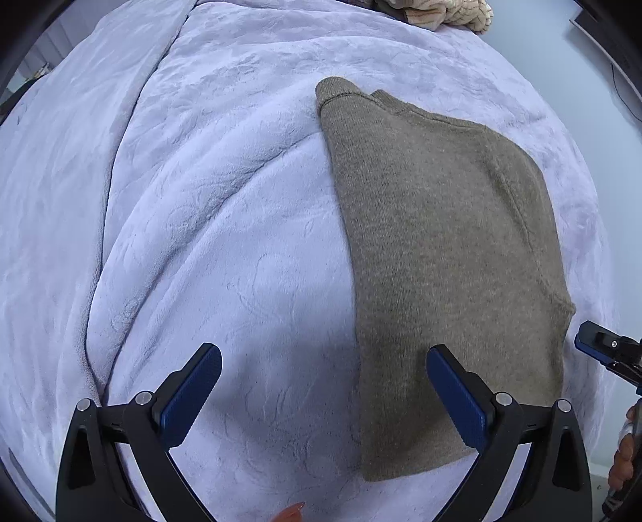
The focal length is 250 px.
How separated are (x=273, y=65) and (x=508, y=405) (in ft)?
1.316

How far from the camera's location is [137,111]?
231mm

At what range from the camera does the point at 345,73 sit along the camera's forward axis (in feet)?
0.800

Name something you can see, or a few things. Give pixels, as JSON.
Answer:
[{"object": "lavender blanket", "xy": [225, 249]}]

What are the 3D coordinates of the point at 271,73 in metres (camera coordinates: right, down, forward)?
(-0.063, -0.259, 0.239)

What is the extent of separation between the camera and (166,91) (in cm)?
24.4

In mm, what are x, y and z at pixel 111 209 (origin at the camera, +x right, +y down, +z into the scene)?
(-237, -72, 200)

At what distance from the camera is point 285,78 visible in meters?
0.235

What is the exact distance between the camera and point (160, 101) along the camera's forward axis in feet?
0.783

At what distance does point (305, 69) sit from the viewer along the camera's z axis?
241 millimetres

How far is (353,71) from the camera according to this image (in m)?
0.245

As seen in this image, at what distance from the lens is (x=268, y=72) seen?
0.241 meters
